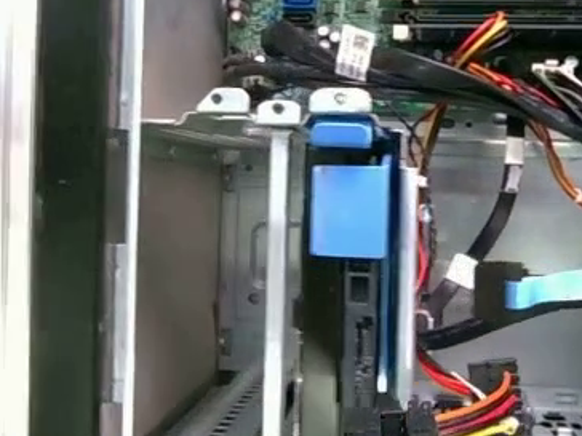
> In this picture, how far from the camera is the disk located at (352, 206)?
It's roughly 18.0 cm from the lens.
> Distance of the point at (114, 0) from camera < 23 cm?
Yes
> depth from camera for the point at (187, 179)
29.2 cm.
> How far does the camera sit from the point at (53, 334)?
That's 18.0 cm.
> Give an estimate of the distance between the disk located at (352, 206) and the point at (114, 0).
8.7 cm or so.
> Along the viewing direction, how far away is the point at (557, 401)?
I'd say 31.8 cm.
